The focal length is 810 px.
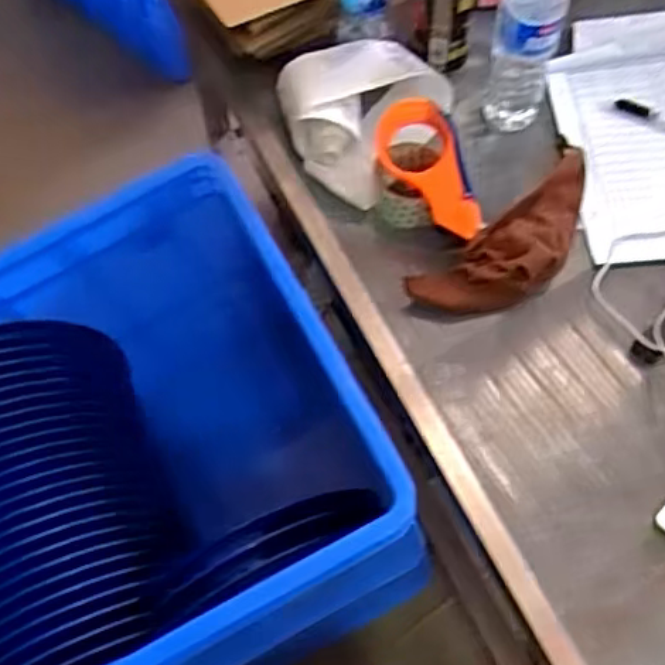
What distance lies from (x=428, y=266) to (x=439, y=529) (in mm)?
435

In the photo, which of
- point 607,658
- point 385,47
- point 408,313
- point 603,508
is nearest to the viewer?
point 607,658

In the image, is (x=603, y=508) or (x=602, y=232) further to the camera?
(x=602, y=232)

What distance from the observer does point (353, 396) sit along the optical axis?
78.2cm

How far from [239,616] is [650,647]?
1.189 feet

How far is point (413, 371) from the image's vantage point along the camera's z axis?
32.31 inches

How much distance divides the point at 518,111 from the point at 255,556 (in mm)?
582

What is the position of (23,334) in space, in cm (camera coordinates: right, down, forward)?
(-37.1, 0.6, 98.8)

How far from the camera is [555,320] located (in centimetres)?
81.3

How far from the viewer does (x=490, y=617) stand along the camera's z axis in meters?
1.085

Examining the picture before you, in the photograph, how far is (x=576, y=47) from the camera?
1.019 metres

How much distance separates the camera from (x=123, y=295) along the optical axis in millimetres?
1066

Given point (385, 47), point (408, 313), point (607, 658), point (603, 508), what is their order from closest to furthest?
point (607, 658) → point (603, 508) → point (408, 313) → point (385, 47)

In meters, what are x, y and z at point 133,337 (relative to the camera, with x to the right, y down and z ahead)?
(-0.275, 0.010, 1.133)

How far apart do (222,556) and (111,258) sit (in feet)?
1.326

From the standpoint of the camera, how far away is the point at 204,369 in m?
1.215

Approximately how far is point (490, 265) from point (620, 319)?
145 millimetres

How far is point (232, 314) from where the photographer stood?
3.758 feet

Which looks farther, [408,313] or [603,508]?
[408,313]

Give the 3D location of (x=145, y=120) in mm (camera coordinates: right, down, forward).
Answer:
(-447, -499, 2005)

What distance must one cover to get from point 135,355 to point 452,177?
21.86 inches

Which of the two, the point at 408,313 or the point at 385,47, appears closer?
the point at 408,313

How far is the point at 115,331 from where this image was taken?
111.3 centimetres
